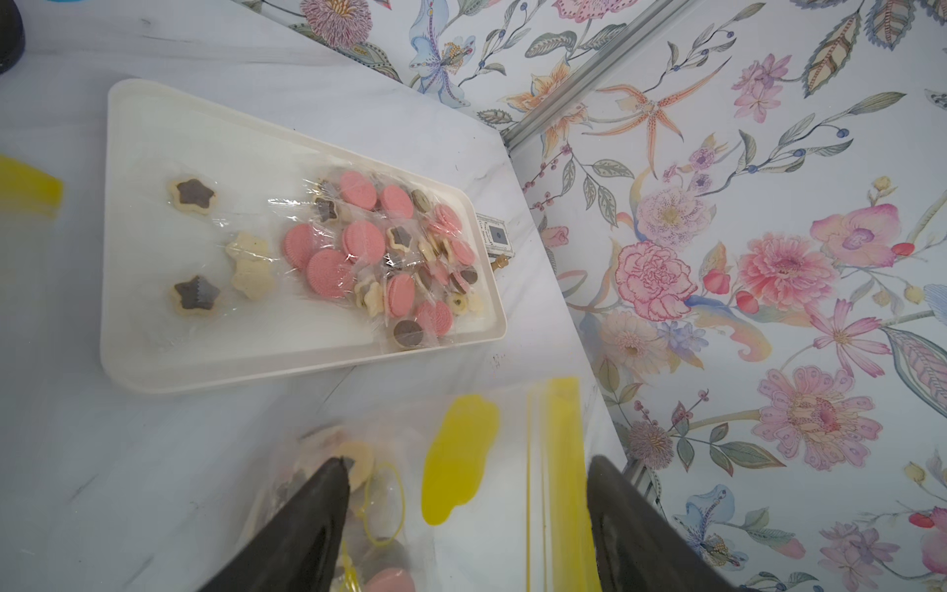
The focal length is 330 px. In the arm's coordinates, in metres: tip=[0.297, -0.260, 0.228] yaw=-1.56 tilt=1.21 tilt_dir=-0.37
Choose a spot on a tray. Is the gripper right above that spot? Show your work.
Tray: at (153, 369)
Where the gripper would land: (247, 503)
Error right in the picture ≈ -0.077 m
Error up in the picture ≈ 0.067 m
Picture right, in the arm's axes = (cos(yaw), sin(yaw)) = (cos(-1.56), sin(-1.56)) = (0.011, -1.000)
Picture up, in the arm's axes = (-sin(yaw), cos(yaw)) = (1.000, 0.011)
Move = error right · picture right + error up · picture up = -0.077 · (0.011, -1.000) + 0.067 · (1.000, 0.011) = (0.066, 0.078) m
Target = tip + move = (0.297, -0.260) + (0.066, 0.078) = (0.363, -0.182) m
Distance to move = √(0.066² + 0.078²) = 0.102 m
Lined up (within 0.02 m)? 0.102 ≥ 0.02, so no
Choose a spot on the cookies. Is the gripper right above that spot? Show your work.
Cookies: at (359, 257)
Where the gripper would land: (247, 503)
Error right in the picture ≈ 0.024 m
Error up in the picture ≈ 0.188 m
Picture right, in the arm's axes = (cos(yaw), sin(yaw)) = (cos(-1.56), sin(-1.56)) = (0.011, -1.000)
Picture up, in the arm's axes = (-sin(yaw), cos(yaw)) = (1.000, 0.011)
Move = error right · picture right + error up · picture up = 0.024 · (0.011, -1.000) + 0.188 · (1.000, 0.011) = (0.188, -0.022) m
Target = tip + move = (0.297, -0.260) + (0.188, -0.022) = (0.485, -0.282) m
Distance to move = √(0.188² + (-0.022)²) = 0.189 m
Lined up (within 0.02 m)? 0.189 ≥ 0.02, so no
